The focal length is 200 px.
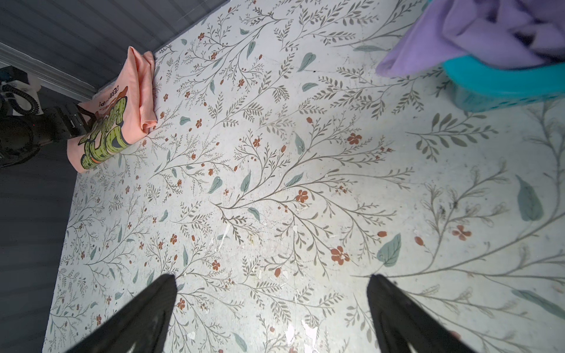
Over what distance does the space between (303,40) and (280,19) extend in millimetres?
67

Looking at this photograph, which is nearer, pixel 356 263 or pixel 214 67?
pixel 356 263

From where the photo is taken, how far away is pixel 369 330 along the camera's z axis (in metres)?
0.19

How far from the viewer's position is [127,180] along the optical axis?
0.46m

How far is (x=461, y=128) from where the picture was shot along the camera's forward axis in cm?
19.0

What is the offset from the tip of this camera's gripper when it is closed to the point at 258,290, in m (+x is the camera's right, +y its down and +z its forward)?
(-0.017, 0.092, 0.160)

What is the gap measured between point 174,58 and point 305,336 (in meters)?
0.55

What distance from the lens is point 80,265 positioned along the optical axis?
47.9cm

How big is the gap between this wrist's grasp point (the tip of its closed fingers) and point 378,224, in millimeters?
159

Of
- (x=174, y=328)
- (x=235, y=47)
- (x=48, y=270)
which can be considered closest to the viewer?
(x=174, y=328)

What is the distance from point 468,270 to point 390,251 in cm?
5.8

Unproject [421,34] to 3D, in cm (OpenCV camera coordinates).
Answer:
(8.6, -7.5, 11.5)

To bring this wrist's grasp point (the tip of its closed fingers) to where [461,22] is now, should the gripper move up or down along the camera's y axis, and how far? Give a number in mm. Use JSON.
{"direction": "up", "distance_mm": 125}

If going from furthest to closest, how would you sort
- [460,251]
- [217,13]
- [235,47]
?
[217,13]
[235,47]
[460,251]

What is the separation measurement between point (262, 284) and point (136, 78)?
19.82 inches

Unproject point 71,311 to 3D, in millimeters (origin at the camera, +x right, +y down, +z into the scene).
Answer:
(-463, 302, 456)

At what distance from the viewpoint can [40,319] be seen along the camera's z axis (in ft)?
1.75

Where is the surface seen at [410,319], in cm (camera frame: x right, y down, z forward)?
(4.9, 4.9, 7.0)

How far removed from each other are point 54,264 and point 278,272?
0.73m

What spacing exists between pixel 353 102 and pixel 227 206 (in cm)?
22.1

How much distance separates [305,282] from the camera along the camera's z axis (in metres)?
0.23

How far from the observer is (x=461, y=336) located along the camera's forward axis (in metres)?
0.16

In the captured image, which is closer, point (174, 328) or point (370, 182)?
point (370, 182)

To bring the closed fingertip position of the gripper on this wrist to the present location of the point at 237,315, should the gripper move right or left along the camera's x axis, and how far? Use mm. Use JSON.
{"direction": "left", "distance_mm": 45}

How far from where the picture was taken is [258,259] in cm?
26.3

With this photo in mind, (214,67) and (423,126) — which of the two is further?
(214,67)

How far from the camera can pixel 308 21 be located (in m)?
0.30
